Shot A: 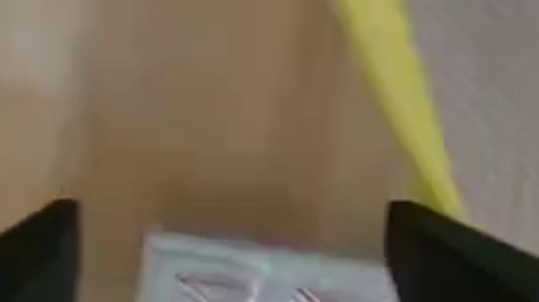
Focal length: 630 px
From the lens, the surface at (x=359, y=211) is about 17.3 centimetres away.
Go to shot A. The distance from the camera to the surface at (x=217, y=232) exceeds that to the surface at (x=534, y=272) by 8.4 centimetres.
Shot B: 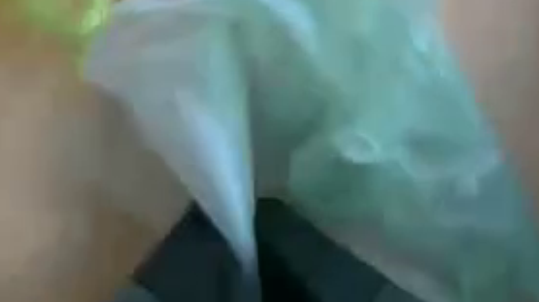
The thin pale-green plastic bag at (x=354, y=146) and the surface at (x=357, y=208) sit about 1.0 centimetres from each other.
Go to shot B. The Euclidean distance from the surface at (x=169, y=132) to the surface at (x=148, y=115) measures 0.5 centimetres.
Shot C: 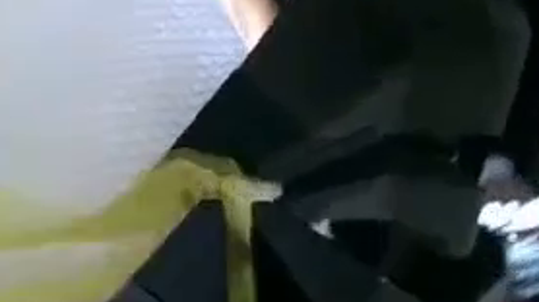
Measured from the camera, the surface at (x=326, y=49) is 14.2 centimetres away.
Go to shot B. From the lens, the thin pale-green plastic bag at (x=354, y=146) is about 10.2 centimetres away.
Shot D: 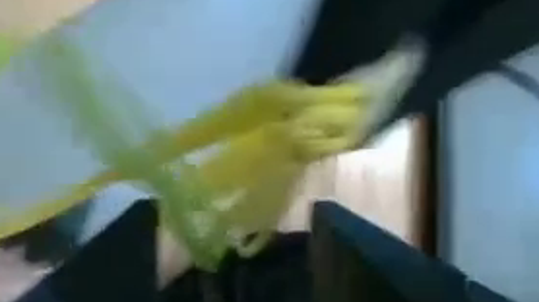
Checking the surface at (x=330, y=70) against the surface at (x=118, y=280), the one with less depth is the surface at (x=118, y=280).
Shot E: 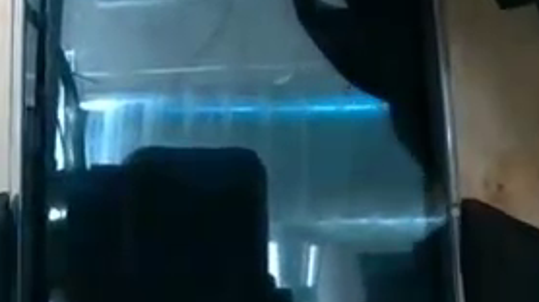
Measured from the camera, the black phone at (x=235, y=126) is 10.8 centimetres away.
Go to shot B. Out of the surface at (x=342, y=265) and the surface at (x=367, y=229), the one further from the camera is the surface at (x=367, y=229).
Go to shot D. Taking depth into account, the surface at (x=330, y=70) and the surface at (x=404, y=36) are 1.2 centimetres apart.
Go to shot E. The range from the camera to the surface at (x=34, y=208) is 9.9 centimetres.
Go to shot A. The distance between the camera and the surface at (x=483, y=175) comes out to 17.9 centimetres.
